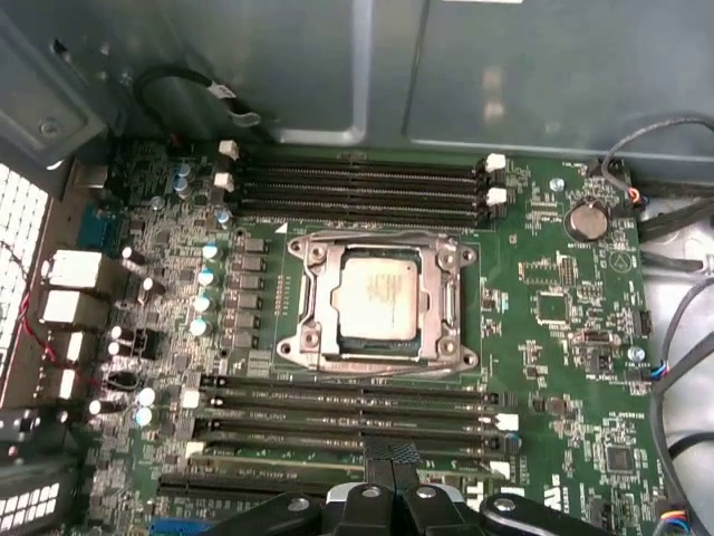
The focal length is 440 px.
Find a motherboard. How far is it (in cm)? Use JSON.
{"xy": [326, 298], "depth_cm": 22.9}
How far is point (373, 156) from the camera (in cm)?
25.8
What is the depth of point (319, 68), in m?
0.206
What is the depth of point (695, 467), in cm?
22.5
